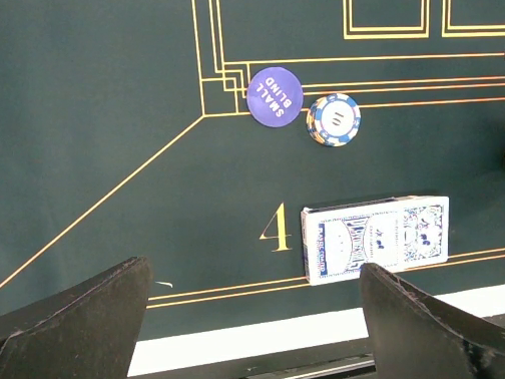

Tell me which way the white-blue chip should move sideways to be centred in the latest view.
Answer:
left
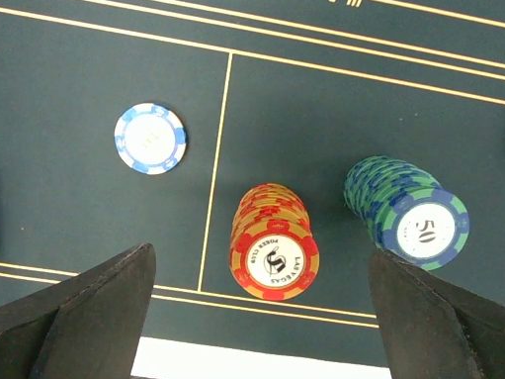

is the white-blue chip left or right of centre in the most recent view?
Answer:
left
